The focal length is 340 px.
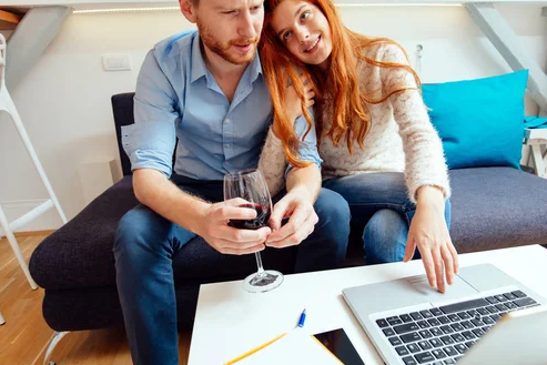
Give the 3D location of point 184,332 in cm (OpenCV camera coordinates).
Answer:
(-30, 51, 118)

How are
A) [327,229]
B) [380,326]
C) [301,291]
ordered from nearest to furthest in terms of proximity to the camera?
[380,326], [301,291], [327,229]

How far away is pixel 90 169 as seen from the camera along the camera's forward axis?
183 cm

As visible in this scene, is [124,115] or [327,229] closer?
[327,229]

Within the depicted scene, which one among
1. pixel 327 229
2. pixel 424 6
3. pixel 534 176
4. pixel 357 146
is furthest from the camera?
pixel 424 6

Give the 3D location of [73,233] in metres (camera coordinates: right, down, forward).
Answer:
(-0.60, 0.15, 1.06)

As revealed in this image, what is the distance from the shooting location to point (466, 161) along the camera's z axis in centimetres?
153

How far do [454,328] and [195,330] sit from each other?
0.40 m

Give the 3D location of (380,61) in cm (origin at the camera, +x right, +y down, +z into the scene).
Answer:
(33, -37, 104)

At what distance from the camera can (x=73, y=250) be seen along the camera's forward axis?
1.00 m

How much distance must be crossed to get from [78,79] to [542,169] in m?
2.41

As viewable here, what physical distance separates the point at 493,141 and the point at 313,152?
99cm

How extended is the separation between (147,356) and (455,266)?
67 centimetres

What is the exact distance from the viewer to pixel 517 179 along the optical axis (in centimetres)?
136

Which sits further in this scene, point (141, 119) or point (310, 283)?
point (141, 119)

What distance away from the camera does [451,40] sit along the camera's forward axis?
191 centimetres

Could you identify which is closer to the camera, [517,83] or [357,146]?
[357,146]

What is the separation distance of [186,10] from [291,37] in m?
0.30

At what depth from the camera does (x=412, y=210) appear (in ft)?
3.09

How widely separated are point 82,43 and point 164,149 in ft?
4.08

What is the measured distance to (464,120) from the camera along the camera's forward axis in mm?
1472

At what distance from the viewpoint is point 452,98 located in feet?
4.90

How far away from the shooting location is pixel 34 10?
1.60 metres
